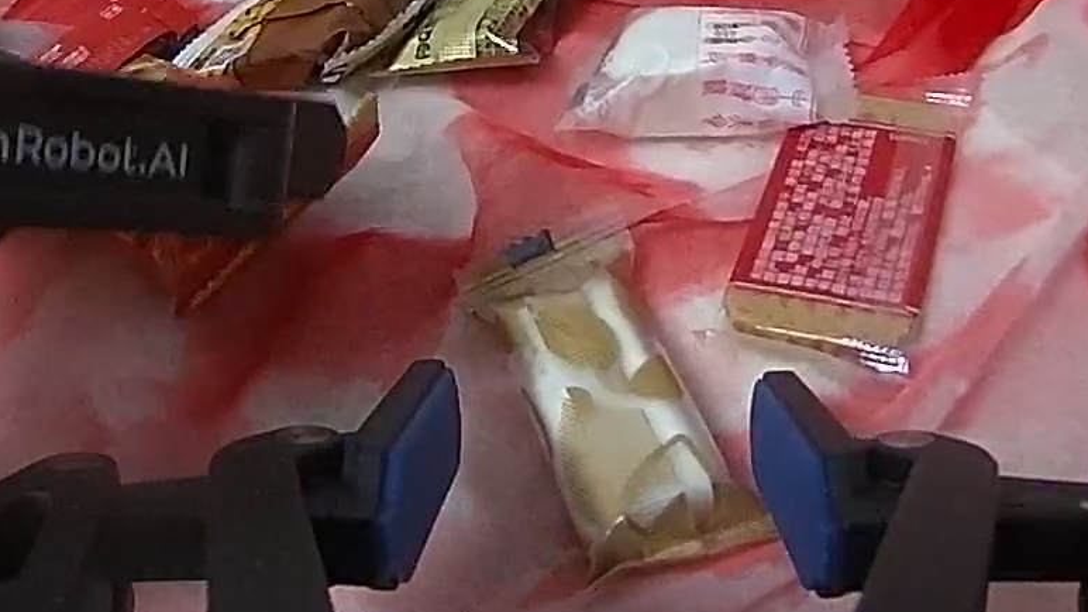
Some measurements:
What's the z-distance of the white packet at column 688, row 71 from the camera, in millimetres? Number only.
225
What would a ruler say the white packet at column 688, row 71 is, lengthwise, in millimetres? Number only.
57
